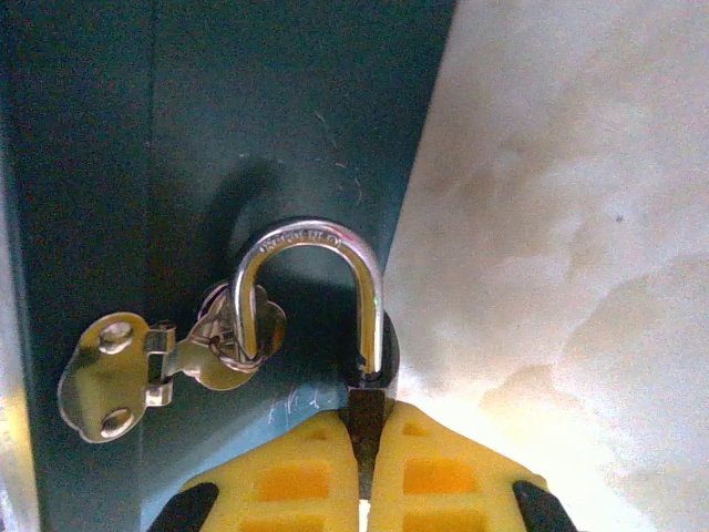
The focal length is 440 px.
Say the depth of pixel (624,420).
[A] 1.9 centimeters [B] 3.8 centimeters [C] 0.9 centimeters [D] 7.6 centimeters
D
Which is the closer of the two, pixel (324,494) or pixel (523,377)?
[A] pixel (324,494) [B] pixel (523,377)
A
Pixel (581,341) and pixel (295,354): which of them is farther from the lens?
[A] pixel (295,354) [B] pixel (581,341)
A
